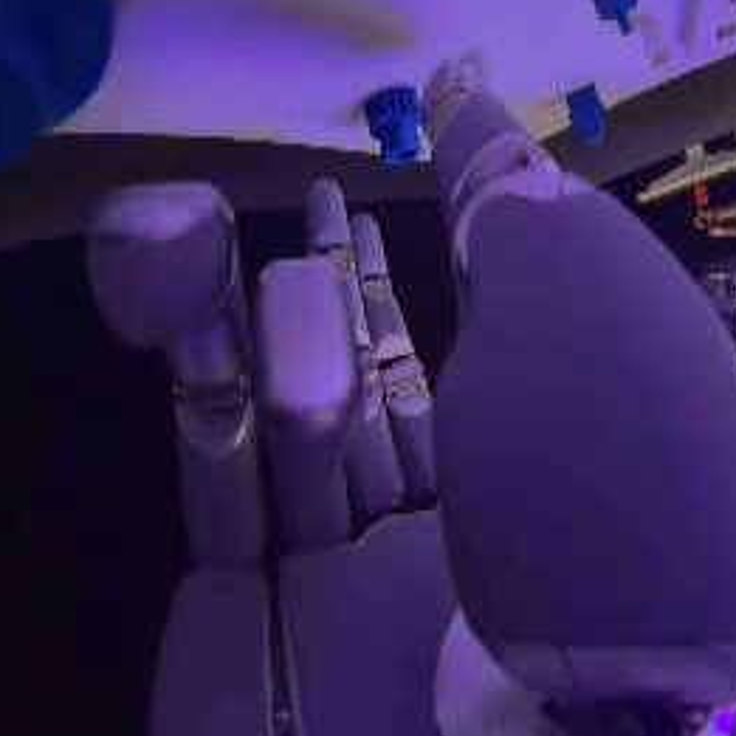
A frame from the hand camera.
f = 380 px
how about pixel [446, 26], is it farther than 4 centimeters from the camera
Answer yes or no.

Yes

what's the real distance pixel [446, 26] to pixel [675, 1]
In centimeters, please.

~9.6 centimeters

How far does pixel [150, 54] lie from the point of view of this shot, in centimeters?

~7.6 centimeters

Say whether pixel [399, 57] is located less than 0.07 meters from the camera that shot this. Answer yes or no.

No

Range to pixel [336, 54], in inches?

~3.9 inches

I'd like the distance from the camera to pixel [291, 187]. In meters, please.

~0.222 meters

